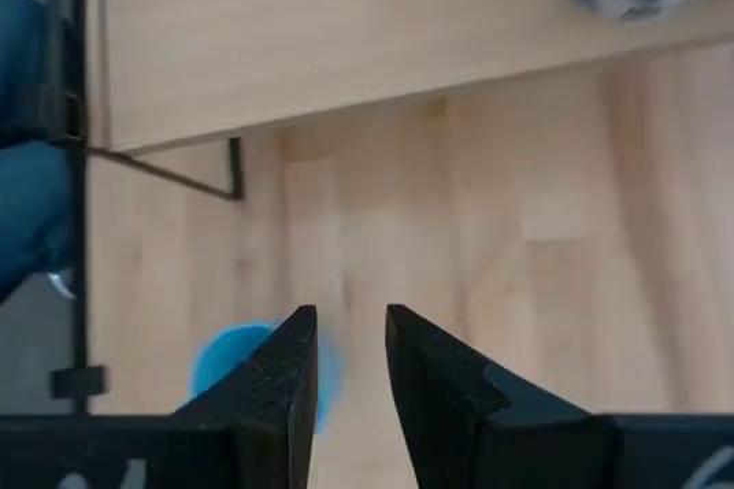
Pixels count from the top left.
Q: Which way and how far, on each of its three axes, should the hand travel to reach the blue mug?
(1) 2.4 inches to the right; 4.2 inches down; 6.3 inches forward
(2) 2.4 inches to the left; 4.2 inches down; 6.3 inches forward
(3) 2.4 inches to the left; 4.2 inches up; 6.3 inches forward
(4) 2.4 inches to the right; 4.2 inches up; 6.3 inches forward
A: 2
